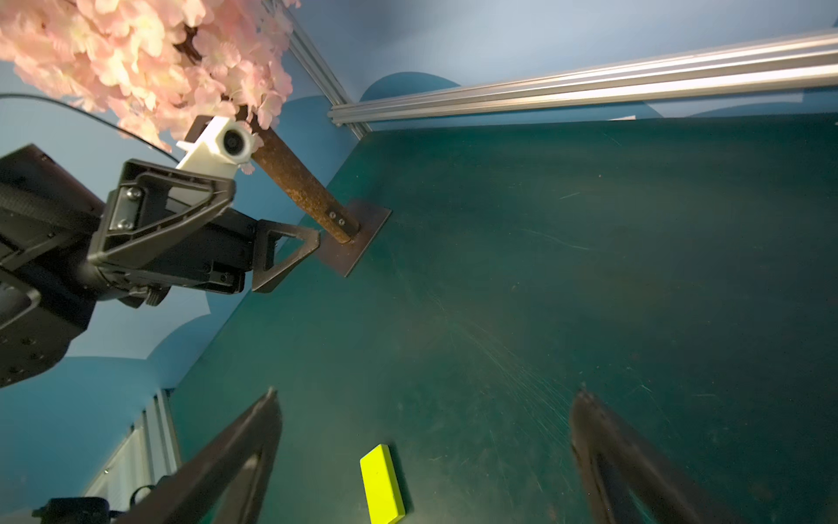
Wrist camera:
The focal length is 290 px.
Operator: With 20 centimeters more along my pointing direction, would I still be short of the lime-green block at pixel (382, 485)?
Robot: nope
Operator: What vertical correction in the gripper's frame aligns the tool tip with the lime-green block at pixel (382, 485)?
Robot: Move the gripper 24.2 centimeters down.
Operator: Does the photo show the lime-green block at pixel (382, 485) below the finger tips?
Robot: Yep.
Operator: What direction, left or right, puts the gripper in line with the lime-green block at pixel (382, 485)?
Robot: Left, I think.
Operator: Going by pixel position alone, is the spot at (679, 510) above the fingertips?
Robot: Nope.
